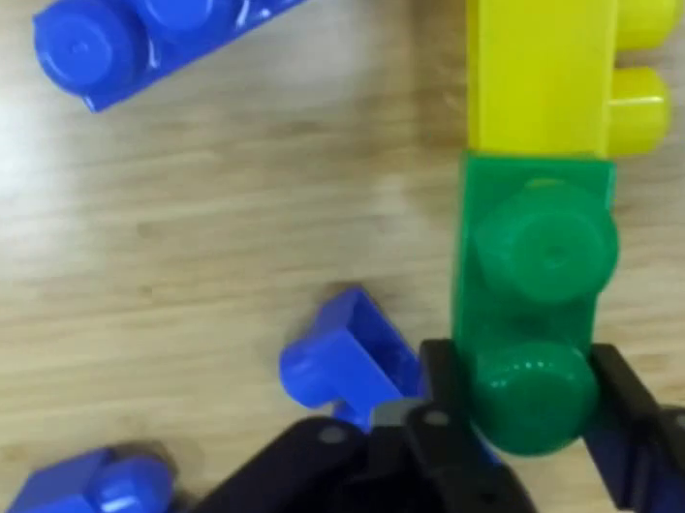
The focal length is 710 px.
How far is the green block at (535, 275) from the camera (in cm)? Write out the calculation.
Physical size ~ 6.4 cm
Opposite edges: (520, 453), (546, 159)
Apparent size = sqrt((546 - 520)**2 + (453 - 159)**2) = 295 px
Distance = focal length * physical size / apparent size = 710 * 6.4 / 295 = 15.4 cm
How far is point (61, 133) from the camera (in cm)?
23.8
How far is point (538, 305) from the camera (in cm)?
15.3
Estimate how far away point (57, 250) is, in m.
0.256
